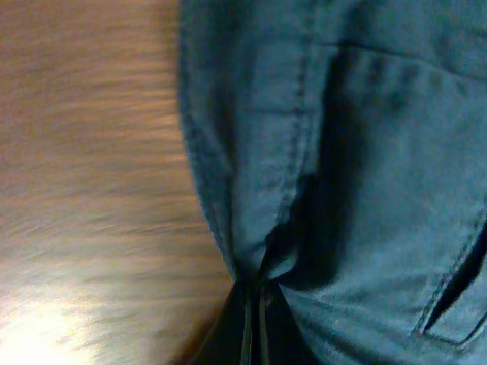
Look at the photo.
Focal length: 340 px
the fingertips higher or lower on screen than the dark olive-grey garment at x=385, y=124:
lower
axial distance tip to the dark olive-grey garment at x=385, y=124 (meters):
0.030
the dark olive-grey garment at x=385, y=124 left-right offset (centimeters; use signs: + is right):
4.0
